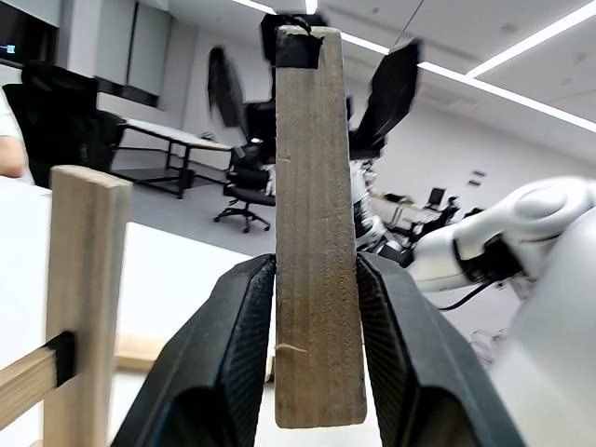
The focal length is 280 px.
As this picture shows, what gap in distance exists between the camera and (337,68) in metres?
0.122

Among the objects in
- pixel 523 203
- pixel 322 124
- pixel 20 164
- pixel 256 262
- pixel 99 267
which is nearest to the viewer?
pixel 256 262

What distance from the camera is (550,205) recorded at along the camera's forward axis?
0.918 ft

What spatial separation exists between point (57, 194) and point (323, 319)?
15.4 cm

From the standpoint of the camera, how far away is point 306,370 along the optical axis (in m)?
0.092

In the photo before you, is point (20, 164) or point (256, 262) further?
point (20, 164)

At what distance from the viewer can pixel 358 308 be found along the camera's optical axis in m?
0.095

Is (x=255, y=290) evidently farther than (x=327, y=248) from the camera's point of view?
No

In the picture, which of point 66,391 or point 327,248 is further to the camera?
point 66,391

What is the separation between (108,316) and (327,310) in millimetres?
146

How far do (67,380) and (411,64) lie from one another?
0.268 metres

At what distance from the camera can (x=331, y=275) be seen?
0.320 ft

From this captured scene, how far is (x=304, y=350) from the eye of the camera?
0.305 feet

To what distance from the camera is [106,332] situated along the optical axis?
17.0 centimetres

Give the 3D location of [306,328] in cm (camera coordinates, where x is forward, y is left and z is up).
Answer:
(9.4, 0.0, -2.9)

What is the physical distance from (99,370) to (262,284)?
0.516 ft

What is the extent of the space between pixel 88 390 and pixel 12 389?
0.139ft

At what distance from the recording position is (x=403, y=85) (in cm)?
15.3

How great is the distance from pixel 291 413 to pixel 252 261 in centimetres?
5.0

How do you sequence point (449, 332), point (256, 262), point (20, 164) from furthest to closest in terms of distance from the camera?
point (20, 164) → point (256, 262) → point (449, 332)

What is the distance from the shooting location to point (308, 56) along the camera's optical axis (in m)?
0.122

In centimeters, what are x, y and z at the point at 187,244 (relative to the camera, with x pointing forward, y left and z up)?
(67.2, 28.6, -0.5)

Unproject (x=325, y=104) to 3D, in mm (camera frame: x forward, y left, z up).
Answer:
(117, -7, 57)
